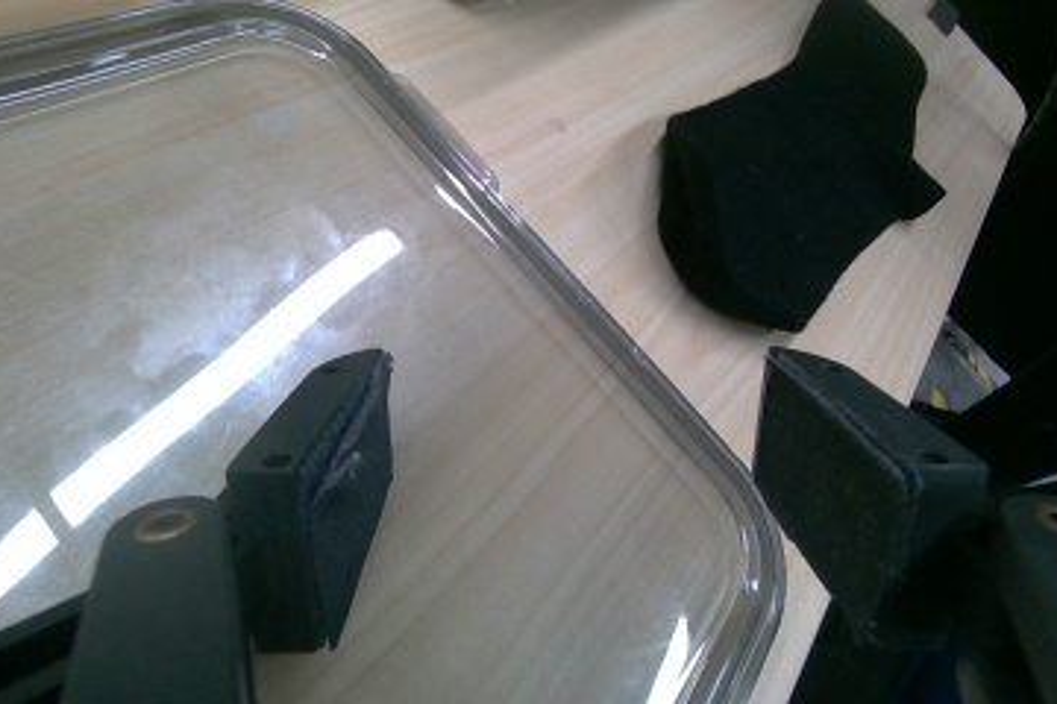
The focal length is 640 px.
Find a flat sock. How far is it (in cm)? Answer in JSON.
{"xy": [800, 177], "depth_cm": 24.3}
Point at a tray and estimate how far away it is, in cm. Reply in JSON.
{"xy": [597, 353], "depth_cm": 16.9}
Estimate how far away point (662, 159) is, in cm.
21.7
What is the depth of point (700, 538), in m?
0.158
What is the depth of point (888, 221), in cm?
26.5
